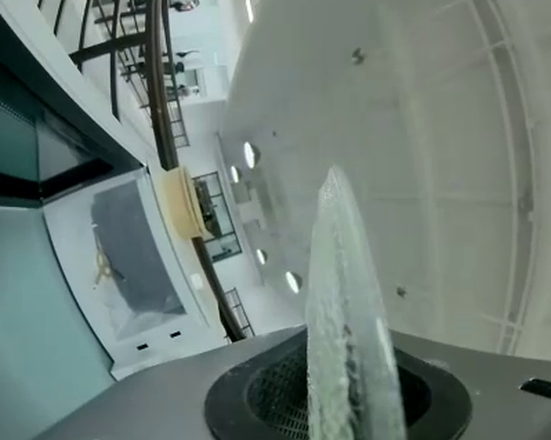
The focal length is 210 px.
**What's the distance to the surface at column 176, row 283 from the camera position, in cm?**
40.0 cm

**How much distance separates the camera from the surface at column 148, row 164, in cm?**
37.8 cm

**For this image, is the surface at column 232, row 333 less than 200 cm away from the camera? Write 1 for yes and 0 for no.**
1

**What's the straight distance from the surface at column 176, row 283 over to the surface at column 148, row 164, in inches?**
9.0 in

